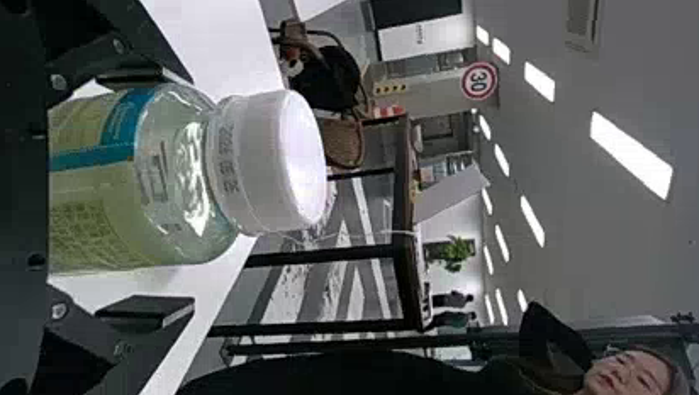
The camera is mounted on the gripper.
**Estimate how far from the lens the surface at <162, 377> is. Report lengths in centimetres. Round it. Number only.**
29

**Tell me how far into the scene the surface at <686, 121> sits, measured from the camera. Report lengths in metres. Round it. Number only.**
2.41

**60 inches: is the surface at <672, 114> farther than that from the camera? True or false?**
true

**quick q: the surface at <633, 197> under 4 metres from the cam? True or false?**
true

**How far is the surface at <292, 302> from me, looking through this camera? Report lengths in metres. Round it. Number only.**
2.43

